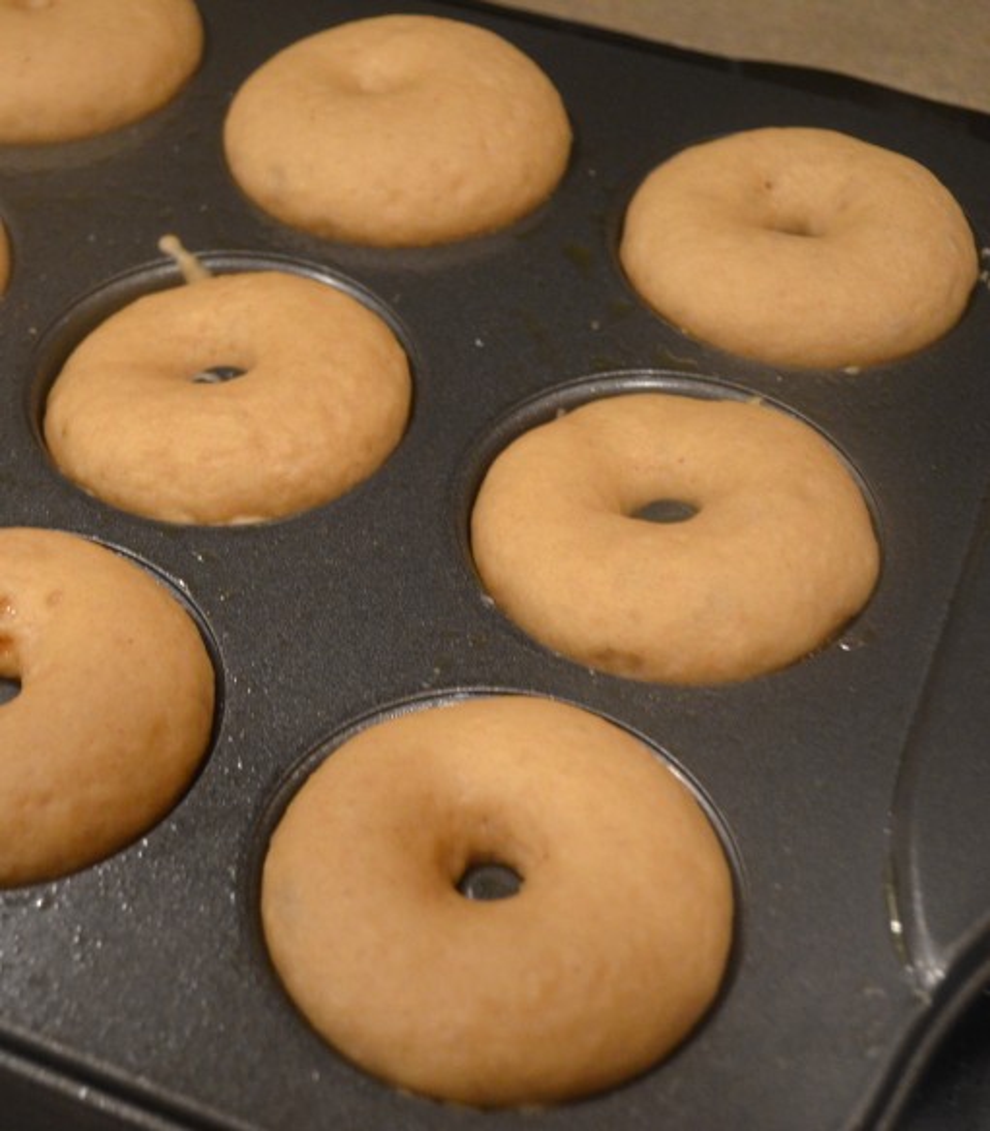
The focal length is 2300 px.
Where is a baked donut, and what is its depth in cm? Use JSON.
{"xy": [518, 951], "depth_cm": 37.8}
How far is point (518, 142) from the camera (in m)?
0.514
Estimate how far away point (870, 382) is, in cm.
47.7
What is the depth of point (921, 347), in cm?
48.6
